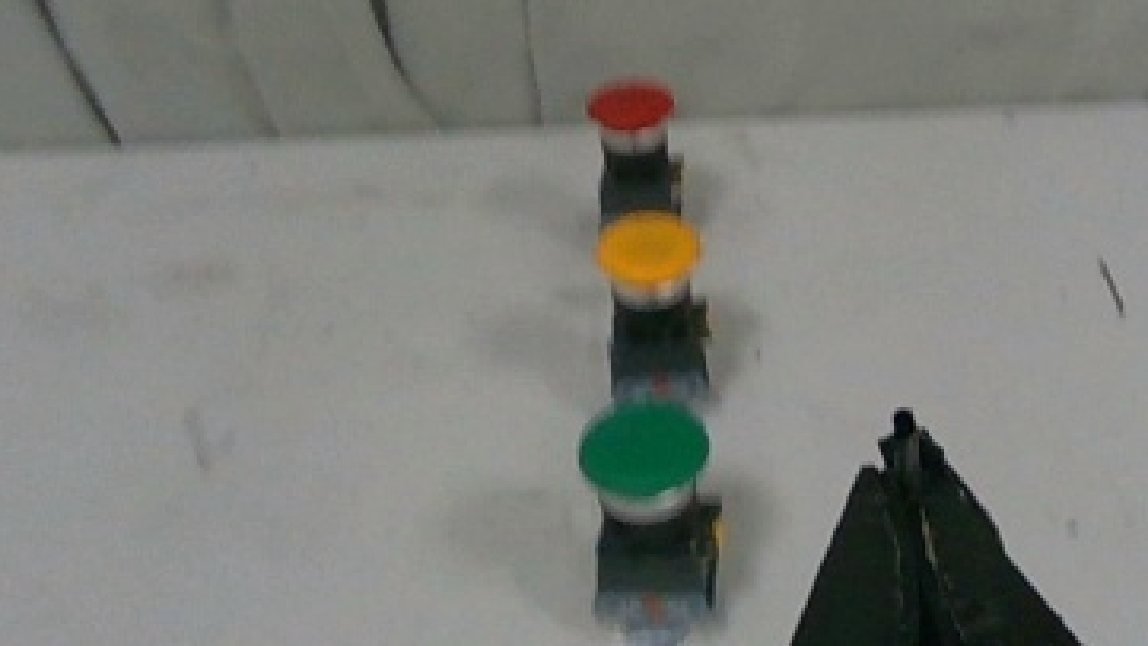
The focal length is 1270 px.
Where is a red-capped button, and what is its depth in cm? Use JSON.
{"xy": [628, 103], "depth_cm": 54.9}
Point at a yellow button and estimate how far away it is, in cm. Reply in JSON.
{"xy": [650, 246], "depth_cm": 45.4}
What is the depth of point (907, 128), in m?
0.677
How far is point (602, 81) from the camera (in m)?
0.664
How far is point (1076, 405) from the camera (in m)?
0.487
